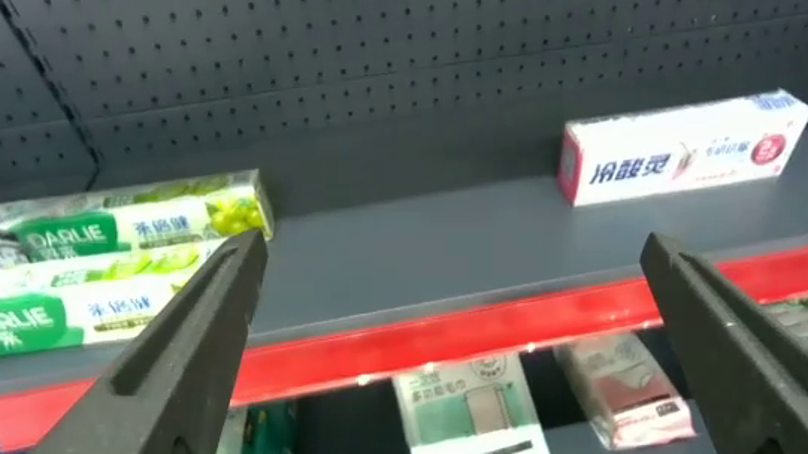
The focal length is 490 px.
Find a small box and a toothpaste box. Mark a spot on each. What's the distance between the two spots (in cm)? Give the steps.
Small box: pixel (635, 408), depth ≈ 67.6 cm
Toothpaste box: pixel (722, 142), depth ≈ 38.5 cm
Gap in the image plane ≈ 29.7 cm
Depth gap = 67.6 - 38.5 = 29.1 cm
Distance = √(gap in the image plane² + depth gap²) = √(29.7² + 29.1²) = 41.6 cm
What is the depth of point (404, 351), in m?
0.35
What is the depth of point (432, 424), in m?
0.64
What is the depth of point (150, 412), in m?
0.07
